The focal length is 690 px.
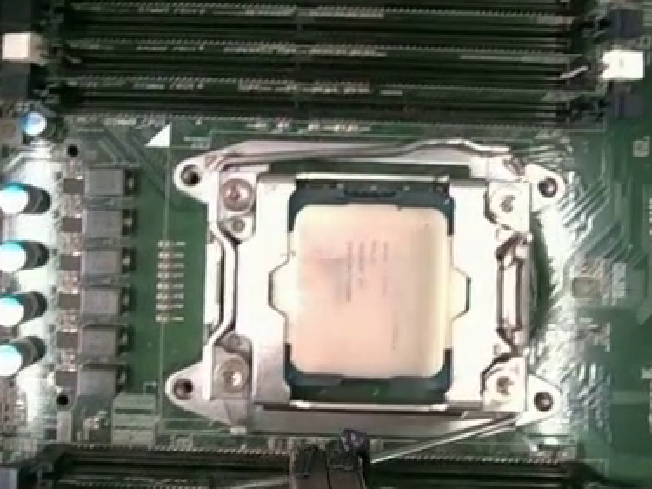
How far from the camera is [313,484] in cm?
13.9

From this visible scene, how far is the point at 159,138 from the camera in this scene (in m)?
0.182

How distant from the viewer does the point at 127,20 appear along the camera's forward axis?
177mm

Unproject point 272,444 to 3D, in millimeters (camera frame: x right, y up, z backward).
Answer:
(-14, -52, -183)

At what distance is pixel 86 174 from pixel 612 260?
0.463ft

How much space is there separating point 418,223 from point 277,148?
1.64 inches

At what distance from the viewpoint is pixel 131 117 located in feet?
0.596

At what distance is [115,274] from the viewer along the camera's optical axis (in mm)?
175

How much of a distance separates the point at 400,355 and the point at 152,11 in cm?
11.2

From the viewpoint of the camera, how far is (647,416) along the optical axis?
19.0 centimetres

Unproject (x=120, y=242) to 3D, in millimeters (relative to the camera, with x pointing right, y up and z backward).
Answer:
(-54, 0, -178)

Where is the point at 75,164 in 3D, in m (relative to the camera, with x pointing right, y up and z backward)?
(-0.067, 0.021, -0.180)

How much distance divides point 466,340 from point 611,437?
49 mm

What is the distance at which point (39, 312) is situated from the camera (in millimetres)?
180

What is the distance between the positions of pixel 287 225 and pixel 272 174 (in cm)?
1.4

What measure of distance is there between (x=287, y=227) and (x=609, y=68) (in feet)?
0.290

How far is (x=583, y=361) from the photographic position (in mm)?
189

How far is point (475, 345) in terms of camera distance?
180mm
